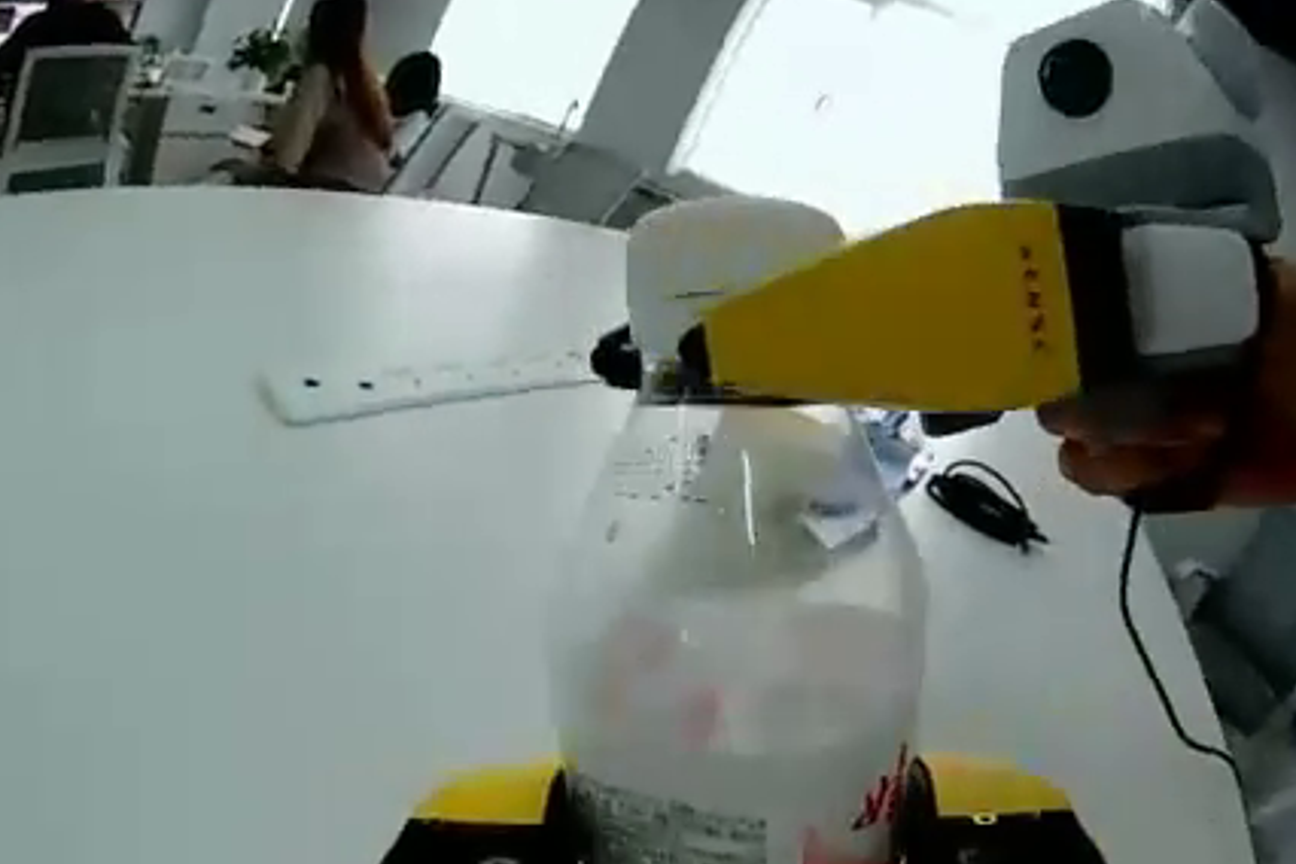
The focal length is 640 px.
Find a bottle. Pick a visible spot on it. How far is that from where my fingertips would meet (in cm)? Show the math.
Where the fingertips would meet: pixel (728, 727), depth ~ 12.4 cm
Bottle: pixel (740, 603), depth ~ 7.8 cm
Forward = object depth - fingertip depth = 7.8 - 12.4 = -4.6 cm
Right of the fingertips ~ 0.3 cm
Down from the fingertips ~ -3.5 cm
Distance = sqrt(forward**2 + right**2 + down**2) = sqrt((-4.6)**2 + 0.3**2 + (-3.5)**2) = 5.8 cm
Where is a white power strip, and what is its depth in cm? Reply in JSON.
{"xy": [336, 393], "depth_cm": 30.1}
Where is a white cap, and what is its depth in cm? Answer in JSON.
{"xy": [701, 254], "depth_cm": 8.2}
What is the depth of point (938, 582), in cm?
41.7
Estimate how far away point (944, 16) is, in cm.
211.5
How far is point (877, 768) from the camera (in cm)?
8.0
